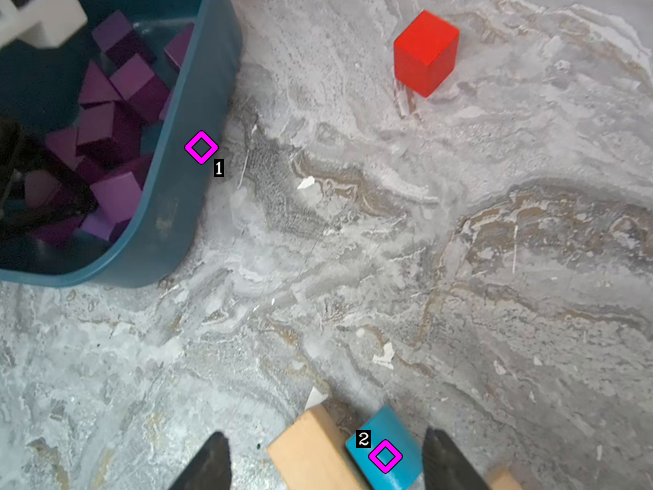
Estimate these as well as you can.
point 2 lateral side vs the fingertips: right
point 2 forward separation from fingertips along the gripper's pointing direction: 5 cm
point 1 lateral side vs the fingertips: left
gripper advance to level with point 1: 18 cm
